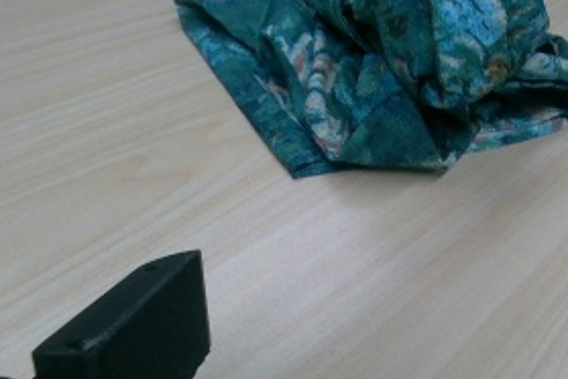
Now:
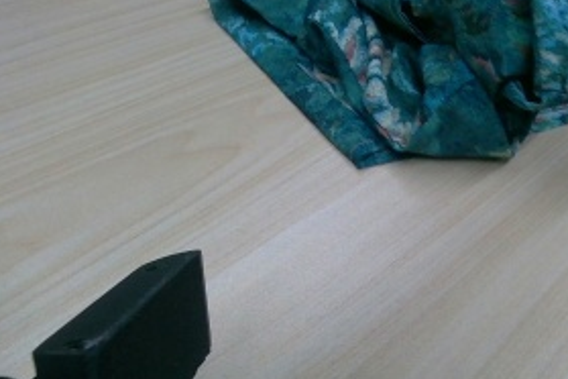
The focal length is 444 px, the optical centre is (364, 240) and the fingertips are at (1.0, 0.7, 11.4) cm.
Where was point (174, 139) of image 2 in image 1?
[125, 165]
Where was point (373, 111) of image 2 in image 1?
[311, 122]
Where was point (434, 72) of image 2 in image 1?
[364, 84]
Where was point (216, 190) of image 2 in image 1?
[163, 215]
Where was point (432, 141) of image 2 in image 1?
[363, 151]
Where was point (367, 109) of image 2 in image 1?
[306, 120]
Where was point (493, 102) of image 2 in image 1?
[420, 112]
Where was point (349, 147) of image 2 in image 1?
[285, 157]
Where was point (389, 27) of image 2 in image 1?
[338, 37]
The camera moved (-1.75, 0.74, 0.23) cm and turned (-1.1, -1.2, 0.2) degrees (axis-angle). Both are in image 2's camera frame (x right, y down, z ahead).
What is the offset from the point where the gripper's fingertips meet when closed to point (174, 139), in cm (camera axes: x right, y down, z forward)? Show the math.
Same point in image 1: (125, 165)
Lens distortion: small
Without the rotation = (125, 165) rotated by (1.1, 1.2, -0.2) degrees = (136, 158)
Parallax in x = 136 - 174 = -38 px
Pixels from centre = 136 - 364 = -228 px
Depth = (focal length × move right - pixels from centre × move ahead) / parallax = (444 × (-1.75) - (-228) × 0.23) / (-38) = (-777 - (-52.44)) / (-38) = -724.56 / (-38) = 19.1 cm
Right of the camera = (x - centre x) × depth / focal length = (174 - 364) × 19.1 / 444 = -8.2 cm
Down from the camera = (y - centre y) × depth / focal length = (139 - 240) × 19.1 / 444 = -4.3 cm
Offset = (right, down, depth) - fingertips = (-8.2, -4.3, 19.1) - (1.0, 0.7, 11.4) = (-9.2, -5.0, 7.7) cm
Would the fingertips close on that exact spot? no
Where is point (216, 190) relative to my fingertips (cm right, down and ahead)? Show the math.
Same point in image 1: (163, 215)
Lens distortion: small
Without the rotation = (163, 215) rotated by (1.1, 1.2, -0.2) degrees = (174, 207)
Parallax in x = 174 - 216 = -42 px
Pixels from centre = 174 - 364 = -190 px
Depth = (focal length × move right - pixels from centre × move ahead) / parallax = (444 × (-1.75) - (-190) × 0.23) / (-42) = (-777 - (-43.7)) / (-42) = -733.3 / (-42) = 17.5 cm
Right of the camera = (x - centre x) × depth / focal length = (216 - 364) × 17.5 / 444 = -5.8 cm
Down from the camera = (y - centre y) × depth / focal length = (190 - 240) × 17.5 / 444 = -2.0 cm
Offset = (right, down, depth) - fingertips = (-5.8, -2.0, 17.5) - (1.0, 0.7, 11.4) = (-6.8, -2.7, 6.1) cm
Would the fingertips close on that exact spot? no
